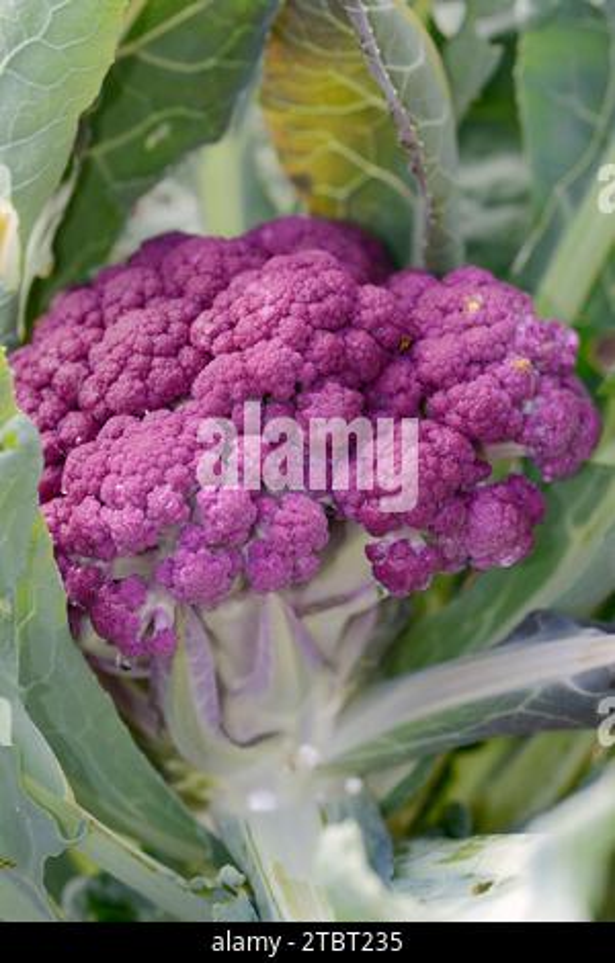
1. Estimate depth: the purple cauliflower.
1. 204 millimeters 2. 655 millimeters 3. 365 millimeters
2. 655 millimeters
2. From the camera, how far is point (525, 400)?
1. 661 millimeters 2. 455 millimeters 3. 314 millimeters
1. 661 millimeters
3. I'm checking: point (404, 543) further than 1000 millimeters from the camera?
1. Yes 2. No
2. No
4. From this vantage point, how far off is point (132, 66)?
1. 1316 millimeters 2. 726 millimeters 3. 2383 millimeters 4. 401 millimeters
2. 726 millimeters
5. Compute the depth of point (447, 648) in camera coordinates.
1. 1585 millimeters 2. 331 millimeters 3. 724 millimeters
3. 724 millimeters
